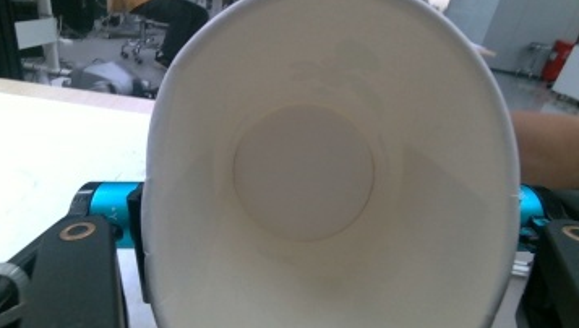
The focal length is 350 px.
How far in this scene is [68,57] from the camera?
2.677 metres

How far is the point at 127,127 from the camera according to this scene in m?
0.469

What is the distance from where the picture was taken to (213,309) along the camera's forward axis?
0.271 feet

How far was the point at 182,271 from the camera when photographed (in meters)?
0.079

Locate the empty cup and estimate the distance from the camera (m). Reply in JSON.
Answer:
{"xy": [304, 166], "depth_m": 0.111}

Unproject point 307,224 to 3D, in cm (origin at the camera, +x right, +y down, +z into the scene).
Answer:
(0.6, 2.0, 11.5)

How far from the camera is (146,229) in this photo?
0.071m

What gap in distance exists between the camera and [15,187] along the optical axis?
1.044 ft

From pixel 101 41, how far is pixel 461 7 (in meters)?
4.127

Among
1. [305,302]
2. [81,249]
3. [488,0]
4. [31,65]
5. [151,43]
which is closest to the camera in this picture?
[81,249]

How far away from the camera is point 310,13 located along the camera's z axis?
8.2 centimetres

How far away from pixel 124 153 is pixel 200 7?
8.865ft

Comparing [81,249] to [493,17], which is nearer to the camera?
[81,249]

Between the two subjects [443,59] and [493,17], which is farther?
[493,17]

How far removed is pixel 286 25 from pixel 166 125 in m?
0.037

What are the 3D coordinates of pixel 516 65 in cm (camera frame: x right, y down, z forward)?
(286.8, -124.3, 453.0)

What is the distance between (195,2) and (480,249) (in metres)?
3.318

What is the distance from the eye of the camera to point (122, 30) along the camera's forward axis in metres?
3.700
